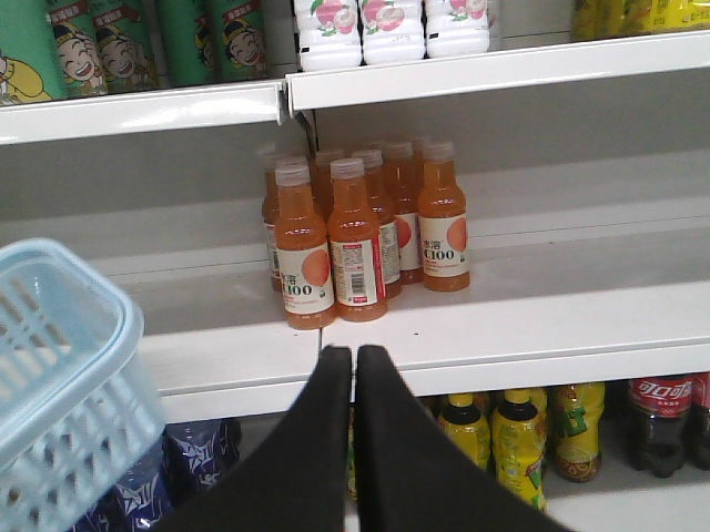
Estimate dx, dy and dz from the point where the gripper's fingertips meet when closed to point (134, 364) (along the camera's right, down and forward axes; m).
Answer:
(-0.150, 0.049, 0.260)

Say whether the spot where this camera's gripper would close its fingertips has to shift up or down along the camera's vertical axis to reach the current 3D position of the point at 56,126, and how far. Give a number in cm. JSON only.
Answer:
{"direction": "up", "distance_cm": 13.4}

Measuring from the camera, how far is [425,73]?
0.467 metres

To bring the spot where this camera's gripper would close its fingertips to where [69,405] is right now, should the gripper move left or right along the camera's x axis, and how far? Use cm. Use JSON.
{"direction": "left", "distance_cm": 16.9}

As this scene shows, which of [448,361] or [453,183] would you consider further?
[453,183]

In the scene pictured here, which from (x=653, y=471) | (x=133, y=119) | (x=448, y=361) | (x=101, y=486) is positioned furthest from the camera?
(x=653, y=471)

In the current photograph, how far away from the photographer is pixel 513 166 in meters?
0.849

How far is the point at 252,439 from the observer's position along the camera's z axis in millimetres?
942

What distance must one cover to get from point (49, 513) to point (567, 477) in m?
0.677

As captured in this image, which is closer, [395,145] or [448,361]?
[448,361]

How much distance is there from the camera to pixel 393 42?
54.2 cm

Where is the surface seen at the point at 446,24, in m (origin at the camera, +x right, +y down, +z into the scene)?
(0.091, -0.219, 0.538)

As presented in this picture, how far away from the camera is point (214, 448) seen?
2.588 feet

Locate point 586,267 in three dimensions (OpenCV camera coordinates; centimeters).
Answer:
(32.4, 2.6, 76.7)

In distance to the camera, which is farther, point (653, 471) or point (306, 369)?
point (653, 471)

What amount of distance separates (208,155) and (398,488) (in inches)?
32.23

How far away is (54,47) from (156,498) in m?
0.542

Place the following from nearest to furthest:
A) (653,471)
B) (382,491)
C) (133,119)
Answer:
1. (382,491)
2. (133,119)
3. (653,471)

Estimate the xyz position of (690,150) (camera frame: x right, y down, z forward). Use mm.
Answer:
(514, -151, 841)

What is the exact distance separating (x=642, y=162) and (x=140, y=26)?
0.742 m

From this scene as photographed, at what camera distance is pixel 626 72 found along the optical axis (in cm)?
46.3

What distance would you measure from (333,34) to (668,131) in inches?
22.68

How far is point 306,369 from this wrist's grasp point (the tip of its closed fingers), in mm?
479

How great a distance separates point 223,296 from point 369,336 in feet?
0.864

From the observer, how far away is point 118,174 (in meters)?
0.840

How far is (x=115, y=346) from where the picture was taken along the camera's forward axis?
0.351 metres

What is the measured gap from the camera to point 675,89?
813 mm
